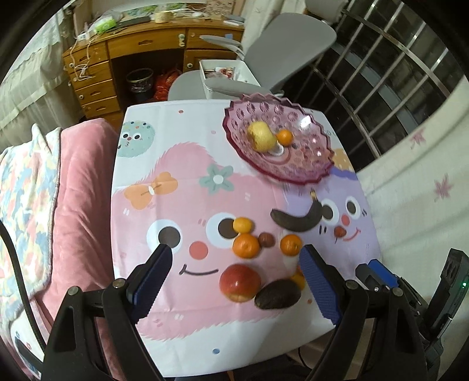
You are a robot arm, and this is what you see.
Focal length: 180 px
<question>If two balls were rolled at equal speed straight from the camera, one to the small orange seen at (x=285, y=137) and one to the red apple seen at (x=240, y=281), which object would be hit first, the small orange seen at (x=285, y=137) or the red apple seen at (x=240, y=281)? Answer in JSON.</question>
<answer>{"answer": "the red apple"}</answer>
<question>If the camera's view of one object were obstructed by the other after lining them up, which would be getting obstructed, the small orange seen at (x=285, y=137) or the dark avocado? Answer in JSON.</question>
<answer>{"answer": "the small orange"}</answer>
